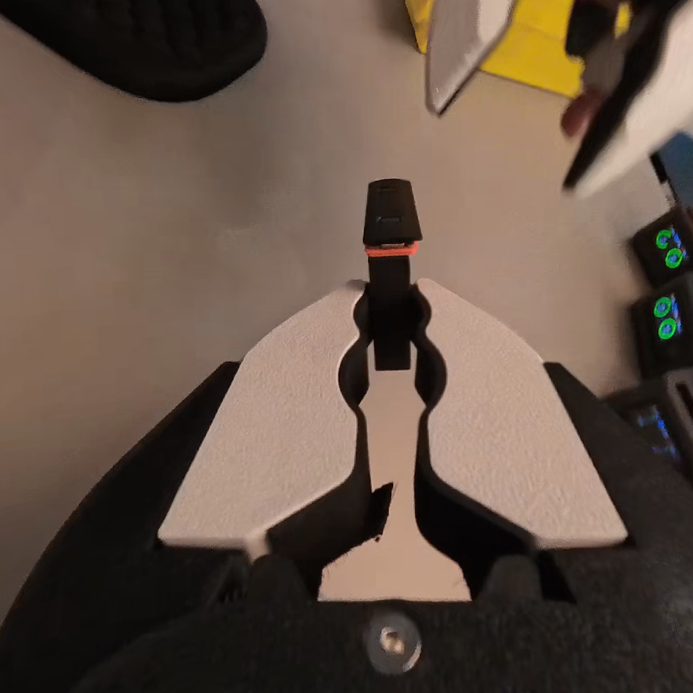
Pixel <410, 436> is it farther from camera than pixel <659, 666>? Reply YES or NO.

YES.

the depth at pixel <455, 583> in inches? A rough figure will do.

9 inches.

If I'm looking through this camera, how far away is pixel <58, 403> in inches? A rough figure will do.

8 inches.

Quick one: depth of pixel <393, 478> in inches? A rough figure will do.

9 inches.

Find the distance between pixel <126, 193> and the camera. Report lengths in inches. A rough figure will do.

9 inches.

